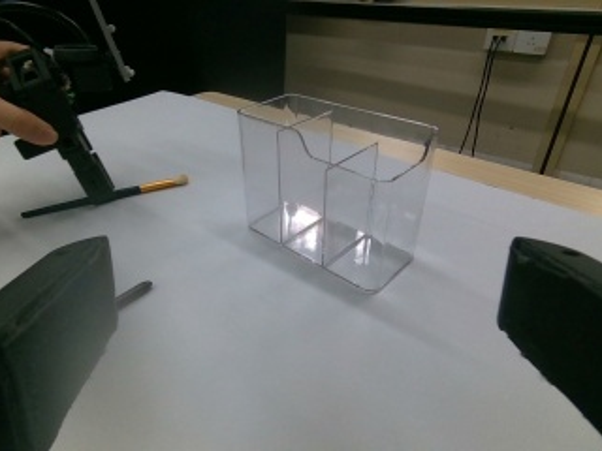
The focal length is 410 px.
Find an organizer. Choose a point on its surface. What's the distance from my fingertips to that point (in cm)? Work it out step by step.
Where the fingertips would meet: at (300, 248), depth ≈ 11.2 cm
Organizer: at (343, 230), depth ≈ 26.5 cm
Ahead = object depth − fingertip depth = 26.5 − 11.2 = 15.3 cm
Right of the fingertips ≈ 4.0 cm
Down from the fingertips ≈ -0.3 cm
Straight-line distance = √(ahead² + right² + down²) = √(15.3² + 4.0² + (-0.3)²) = 15.8 cm
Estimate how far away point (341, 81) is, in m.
1.675
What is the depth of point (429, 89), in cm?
144.7
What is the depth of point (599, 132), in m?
1.204
